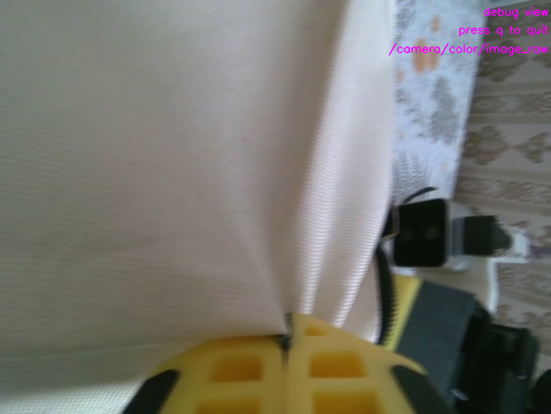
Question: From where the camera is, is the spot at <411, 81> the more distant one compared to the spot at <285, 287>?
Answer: yes

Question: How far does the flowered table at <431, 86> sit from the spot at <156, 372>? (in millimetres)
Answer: Roughly 461 mm.

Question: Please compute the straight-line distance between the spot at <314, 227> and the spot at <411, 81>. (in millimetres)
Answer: Around 347 mm.

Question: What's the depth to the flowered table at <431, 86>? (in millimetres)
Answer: 424 mm.

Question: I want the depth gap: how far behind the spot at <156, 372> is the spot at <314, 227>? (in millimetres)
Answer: 42 mm, approximately.

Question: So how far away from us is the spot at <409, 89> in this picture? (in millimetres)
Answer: Close to 385 mm.

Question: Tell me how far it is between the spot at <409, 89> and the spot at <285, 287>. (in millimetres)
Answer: Around 360 mm.

